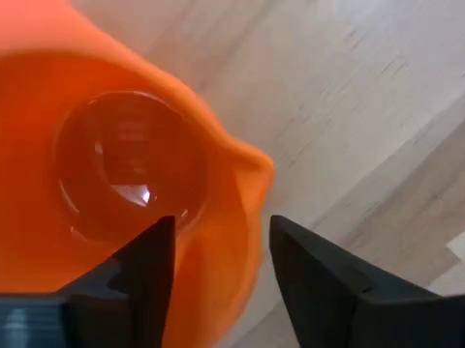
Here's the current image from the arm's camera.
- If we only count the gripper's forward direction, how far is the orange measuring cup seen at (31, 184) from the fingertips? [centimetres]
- It's 0.5 cm.
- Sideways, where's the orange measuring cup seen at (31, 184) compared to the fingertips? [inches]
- Best guess: 2.7 in left.
